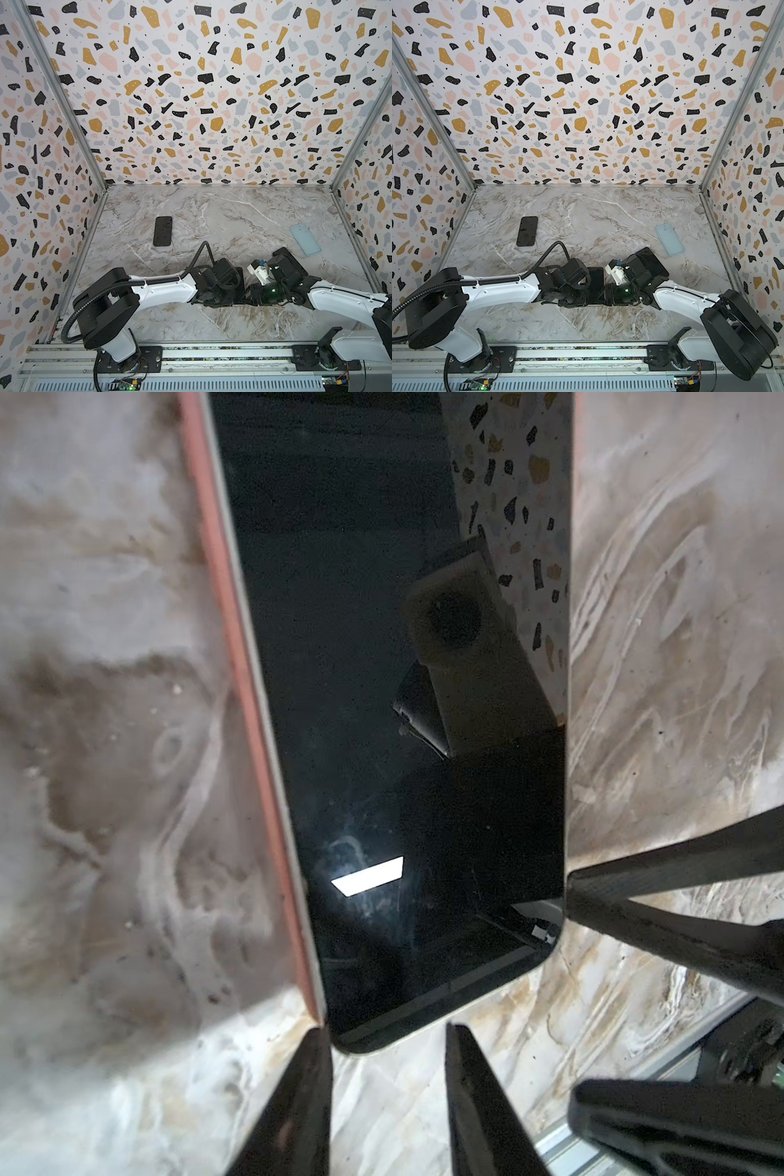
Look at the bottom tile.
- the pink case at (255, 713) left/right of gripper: left
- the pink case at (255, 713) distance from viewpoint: 8.2 centimeters
